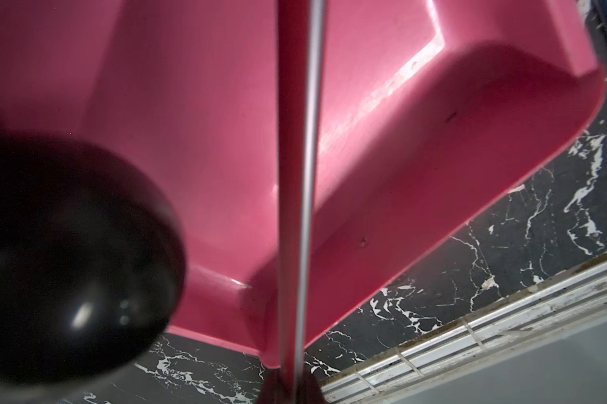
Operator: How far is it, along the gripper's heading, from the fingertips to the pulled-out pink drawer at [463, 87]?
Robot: 8.5 centimeters
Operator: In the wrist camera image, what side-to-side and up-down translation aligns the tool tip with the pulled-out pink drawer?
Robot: Right by 8.3 centimeters / up by 8.9 centimeters
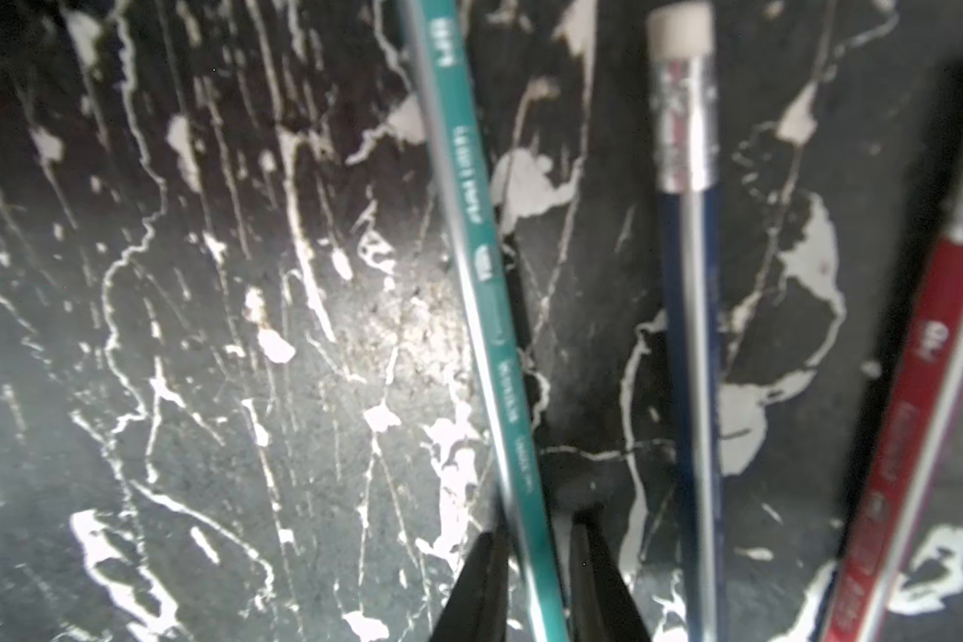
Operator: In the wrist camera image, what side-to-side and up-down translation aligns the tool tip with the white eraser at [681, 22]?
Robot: Right by 1.5 centimeters / up by 8.7 centimeters
